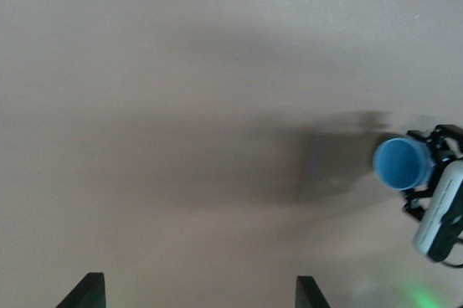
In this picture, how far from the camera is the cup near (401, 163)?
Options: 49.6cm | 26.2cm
49.6cm
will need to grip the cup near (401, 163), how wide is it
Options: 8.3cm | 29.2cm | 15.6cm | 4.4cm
8.3cm
